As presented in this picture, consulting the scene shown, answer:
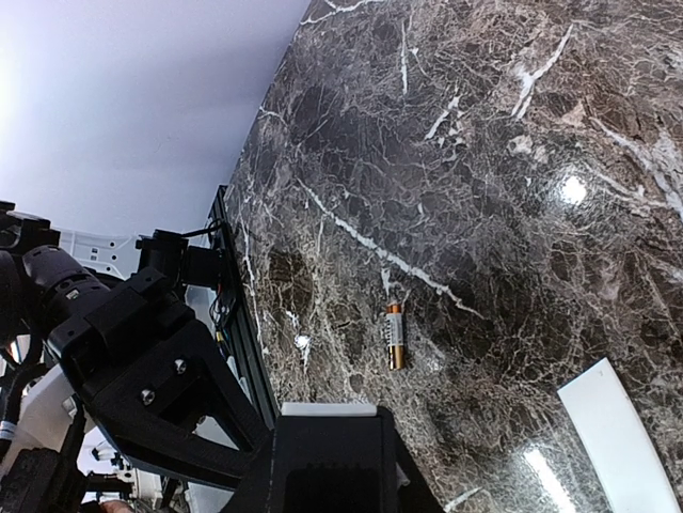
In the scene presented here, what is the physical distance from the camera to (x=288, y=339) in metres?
0.366

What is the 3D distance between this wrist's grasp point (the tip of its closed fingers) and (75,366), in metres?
0.111

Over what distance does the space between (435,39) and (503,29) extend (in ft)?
0.219

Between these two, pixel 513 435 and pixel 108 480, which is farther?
pixel 108 480

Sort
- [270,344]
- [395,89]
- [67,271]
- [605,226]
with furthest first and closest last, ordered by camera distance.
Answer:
[270,344], [395,89], [67,271], [605,226]

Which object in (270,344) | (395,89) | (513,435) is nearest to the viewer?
(513,435)

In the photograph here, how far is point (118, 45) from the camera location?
0.462 metres

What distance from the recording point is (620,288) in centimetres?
12.5

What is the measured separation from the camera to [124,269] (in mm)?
452

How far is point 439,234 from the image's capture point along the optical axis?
0.224m

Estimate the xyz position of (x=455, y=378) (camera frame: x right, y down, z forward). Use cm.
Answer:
(7.1, 7.0, 19.5)

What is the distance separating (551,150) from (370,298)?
16.3cm

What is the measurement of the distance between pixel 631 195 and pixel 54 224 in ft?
2.868

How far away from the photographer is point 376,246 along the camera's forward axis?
27.5 centimetres

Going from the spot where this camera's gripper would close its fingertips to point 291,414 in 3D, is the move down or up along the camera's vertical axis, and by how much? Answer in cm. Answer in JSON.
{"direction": "up", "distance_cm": 2.2}

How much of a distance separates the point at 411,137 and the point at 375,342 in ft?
0.502

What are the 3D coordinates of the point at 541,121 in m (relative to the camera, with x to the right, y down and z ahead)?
(0.115, -0.075, 0.169)

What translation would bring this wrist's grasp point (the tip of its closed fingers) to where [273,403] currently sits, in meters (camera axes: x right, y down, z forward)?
(-0.063, 0.107, 0.282)

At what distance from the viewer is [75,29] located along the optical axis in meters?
0.414

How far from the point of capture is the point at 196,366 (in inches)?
6.18

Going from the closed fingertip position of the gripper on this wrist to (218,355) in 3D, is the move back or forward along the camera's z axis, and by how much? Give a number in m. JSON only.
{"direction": "forward", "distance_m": 0.068}

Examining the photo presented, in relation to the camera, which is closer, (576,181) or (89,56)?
(576,181)

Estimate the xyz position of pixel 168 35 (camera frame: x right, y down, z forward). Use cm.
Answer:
(-26.7, -36.2, 48.3)

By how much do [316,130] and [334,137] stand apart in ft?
0.149

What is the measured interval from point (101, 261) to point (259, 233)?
22.6 centimetres

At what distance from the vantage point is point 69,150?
538 mm

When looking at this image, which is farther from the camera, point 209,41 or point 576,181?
point 209,41
